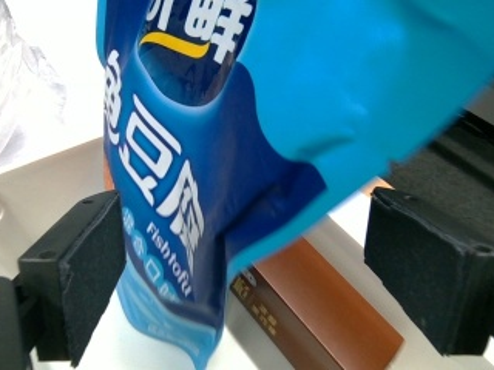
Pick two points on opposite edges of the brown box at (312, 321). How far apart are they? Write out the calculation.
Real size ~ 6.7 cm
Endpoints: (282, 352), (350, 284)
Size in pixels = sqrt((350 - 282)**2 + (352 - 284)**2) = 96 px
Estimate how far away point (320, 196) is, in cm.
7.3
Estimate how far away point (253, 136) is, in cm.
8.8
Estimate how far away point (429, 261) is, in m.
0.072
